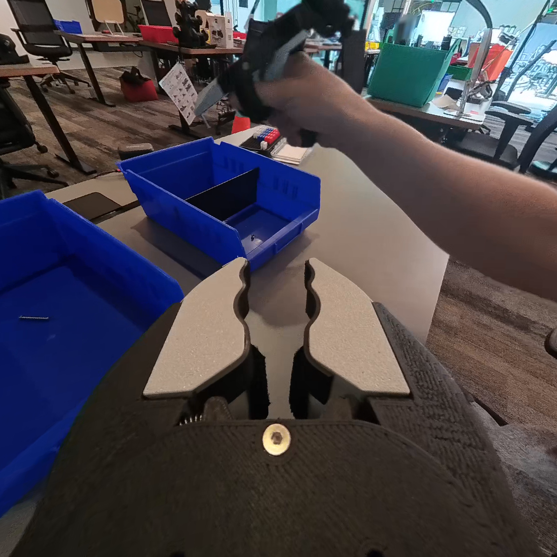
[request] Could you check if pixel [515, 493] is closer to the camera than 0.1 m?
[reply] Nope
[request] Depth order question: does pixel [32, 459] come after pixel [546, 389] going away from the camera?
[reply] Nope
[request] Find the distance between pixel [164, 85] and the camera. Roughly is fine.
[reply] 2.16 m
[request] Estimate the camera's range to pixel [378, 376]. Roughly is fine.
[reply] 0.07 m
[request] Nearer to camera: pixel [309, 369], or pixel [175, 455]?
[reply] Pixel [175, 455]
